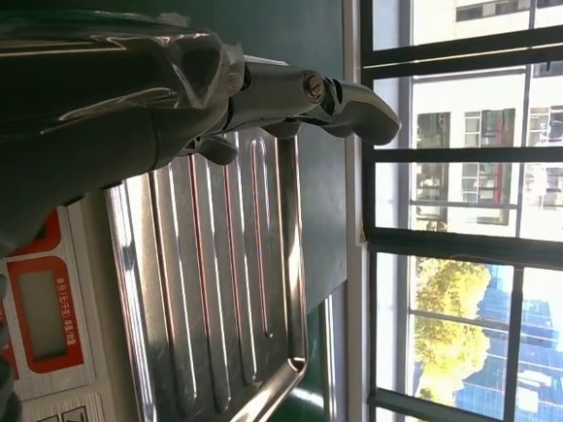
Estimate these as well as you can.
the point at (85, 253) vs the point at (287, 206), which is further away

The point at (287, 206)

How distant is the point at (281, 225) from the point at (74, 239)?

21.4 cm

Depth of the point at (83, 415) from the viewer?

22.8 cm

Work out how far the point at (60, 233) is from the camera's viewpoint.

20.4 cm

